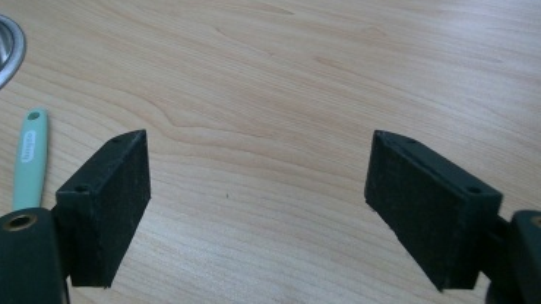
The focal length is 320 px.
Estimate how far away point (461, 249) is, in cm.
6.8
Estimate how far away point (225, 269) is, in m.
0.16
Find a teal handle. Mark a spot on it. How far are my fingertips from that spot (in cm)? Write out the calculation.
Where the fingertips would meet: at (255, 146), depth: about 11.2 cm
Teal handle: at (29, 168), depth: about 18.6 cm
Forward = object depth - fingertip depth = 18.6 - 11.2 = 7.4 cm
Right of the fingertips: about -12.7 cm
Down from the fingertips: about 1.7 cm
Total distance = sqrt(forward^2 + right^2 + down^2) = sqrt(7.4^2 + (-12.7)^2 + 1.7^2) = 14.8 cm
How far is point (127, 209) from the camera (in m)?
0.08
